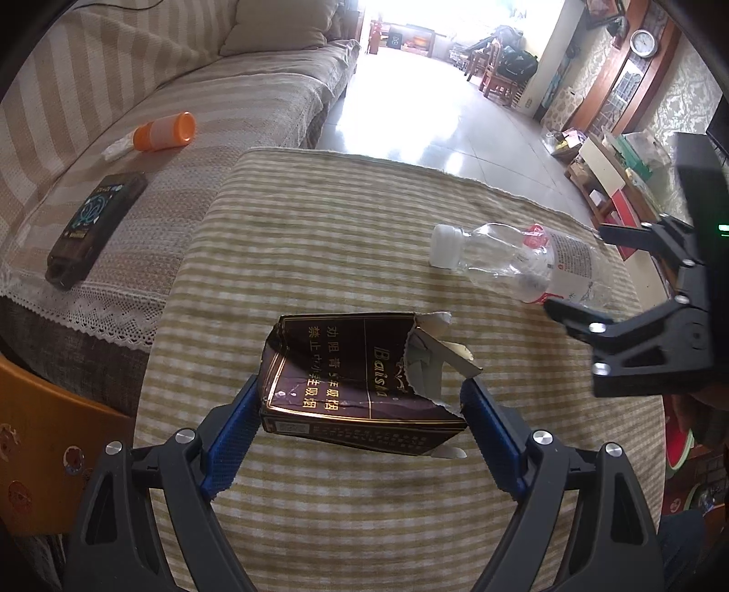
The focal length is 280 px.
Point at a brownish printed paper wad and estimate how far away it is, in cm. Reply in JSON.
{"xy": [358, 381], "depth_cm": 10.4}
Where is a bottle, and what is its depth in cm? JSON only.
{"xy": [537, 264], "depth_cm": 17.2}
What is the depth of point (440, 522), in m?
0.124
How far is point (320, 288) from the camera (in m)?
0.183
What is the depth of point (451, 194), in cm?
26.2
